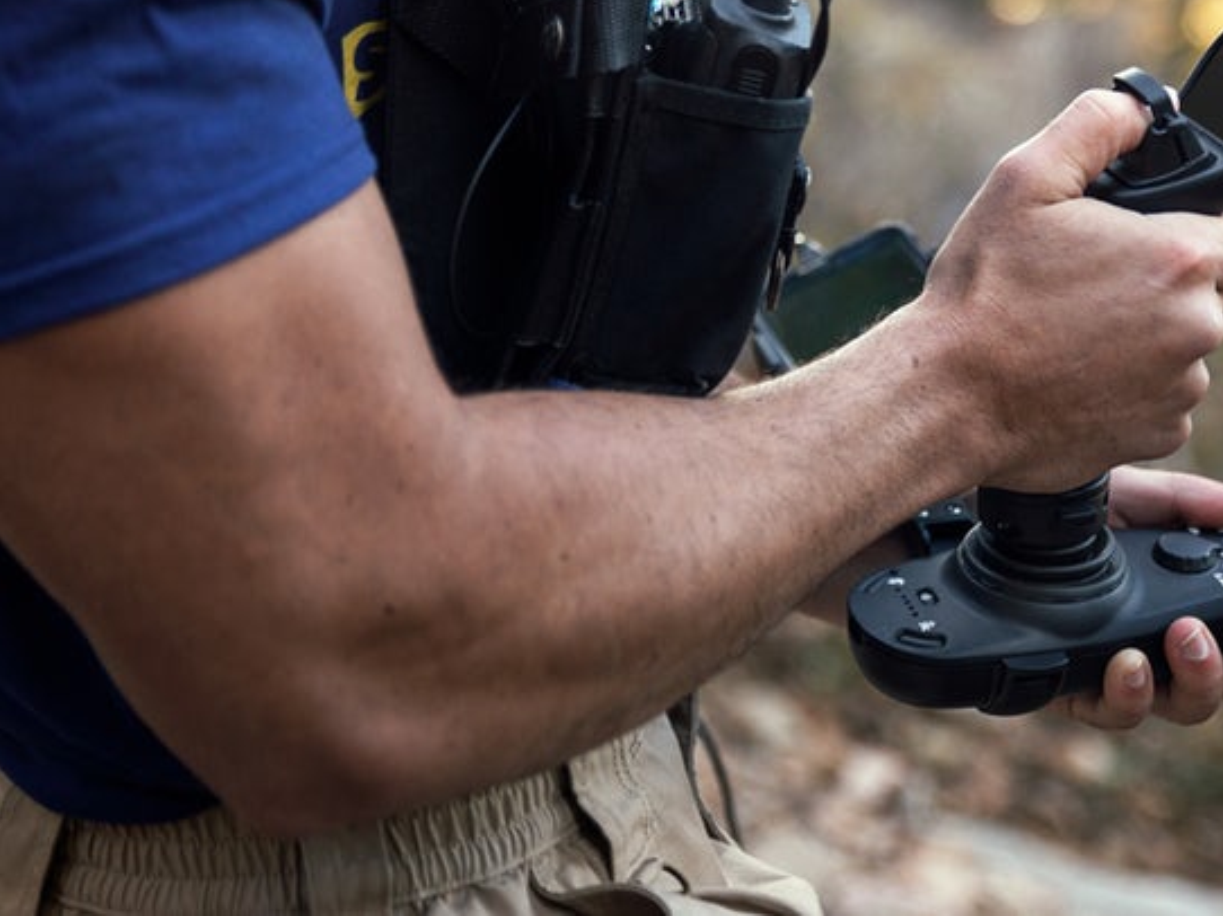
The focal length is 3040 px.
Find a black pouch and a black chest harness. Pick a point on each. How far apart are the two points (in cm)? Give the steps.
Black pouch: pixel (687, 238), depth ≈ 103.5 cm
Black chest harness: pixel (547, 37), depth ≈ 100.9 cm
Difference in the image plane ≈ 8.2 cm
Depth difference = 103.5 − 100.9 = 2.6 cm
Distance = √(difference in the image plane² + depth difference²) = √(8.2² + 2.6²) = 8.6 cm
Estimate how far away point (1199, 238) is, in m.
1.04
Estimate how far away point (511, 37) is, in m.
1.03
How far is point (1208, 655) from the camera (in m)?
1.12
